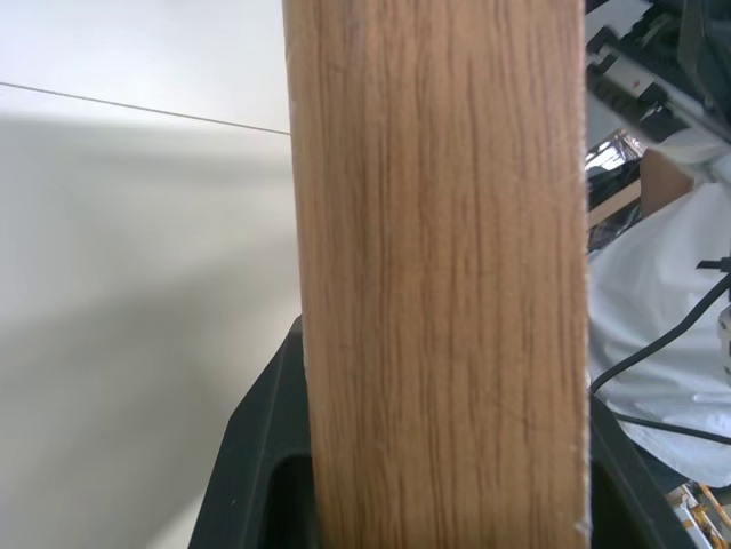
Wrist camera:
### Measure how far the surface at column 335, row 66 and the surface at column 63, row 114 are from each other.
Straight line: 22.3cm.

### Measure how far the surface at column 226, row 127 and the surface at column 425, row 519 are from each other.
Straight line: 30.6cm.

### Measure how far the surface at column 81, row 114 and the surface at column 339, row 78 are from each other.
Straight line: 22.8cm.

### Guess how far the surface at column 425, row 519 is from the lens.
5.9cm or so.

